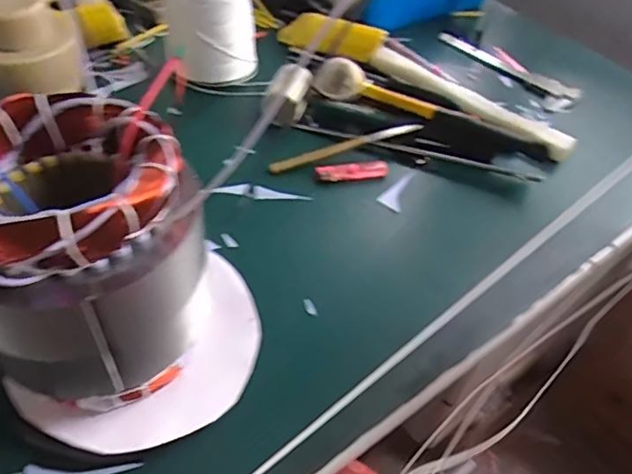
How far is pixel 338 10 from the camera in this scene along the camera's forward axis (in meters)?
0.837

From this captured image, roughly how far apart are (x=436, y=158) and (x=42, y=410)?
1.554ft

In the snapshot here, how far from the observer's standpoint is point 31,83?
588 millimetres

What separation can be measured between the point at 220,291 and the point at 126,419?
0.127 metres

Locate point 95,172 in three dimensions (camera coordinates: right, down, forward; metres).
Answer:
(-0.153, -0.045, 0.372)

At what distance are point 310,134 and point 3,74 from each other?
1.133ft

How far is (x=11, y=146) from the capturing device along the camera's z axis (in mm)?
338

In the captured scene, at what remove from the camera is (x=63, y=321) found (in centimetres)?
30.6

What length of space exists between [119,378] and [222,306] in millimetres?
122

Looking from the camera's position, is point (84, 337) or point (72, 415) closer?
point (84, 337)

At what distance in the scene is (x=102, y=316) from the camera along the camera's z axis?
0.309 metres

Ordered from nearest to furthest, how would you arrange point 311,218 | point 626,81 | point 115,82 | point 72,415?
point 72,415, point 311,218, point 115,82, point 626,81

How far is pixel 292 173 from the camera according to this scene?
599 mm

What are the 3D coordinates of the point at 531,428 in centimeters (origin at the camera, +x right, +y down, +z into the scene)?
(49.6, 43.9, 123.0)

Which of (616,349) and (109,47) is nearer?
(109,47)

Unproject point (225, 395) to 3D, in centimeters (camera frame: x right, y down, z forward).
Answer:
(-6.7, 11.8, 40.0)

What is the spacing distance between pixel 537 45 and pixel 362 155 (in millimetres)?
505

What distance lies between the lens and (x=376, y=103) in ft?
2.265

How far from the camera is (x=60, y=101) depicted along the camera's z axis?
0.344 metres

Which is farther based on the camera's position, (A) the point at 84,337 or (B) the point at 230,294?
(B) the point at 230,294

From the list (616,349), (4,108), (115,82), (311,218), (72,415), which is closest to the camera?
(4,108)

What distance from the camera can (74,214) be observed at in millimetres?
273

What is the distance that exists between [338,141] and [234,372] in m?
0.348
